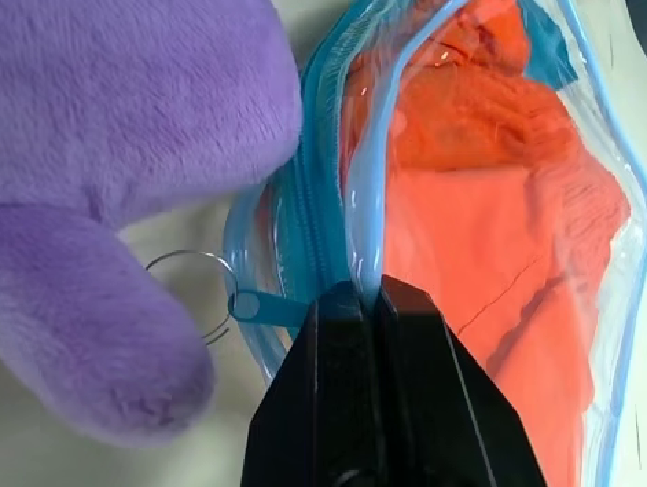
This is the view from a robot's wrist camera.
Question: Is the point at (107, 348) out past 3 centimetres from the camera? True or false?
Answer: True

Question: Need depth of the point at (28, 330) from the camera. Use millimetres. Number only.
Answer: 76

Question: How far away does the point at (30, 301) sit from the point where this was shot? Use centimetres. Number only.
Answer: 7.6

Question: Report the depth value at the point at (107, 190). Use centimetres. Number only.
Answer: 8.8

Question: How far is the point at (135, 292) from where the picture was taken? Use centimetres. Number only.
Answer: 8.2

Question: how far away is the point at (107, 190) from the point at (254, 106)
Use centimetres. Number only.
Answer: 3.0

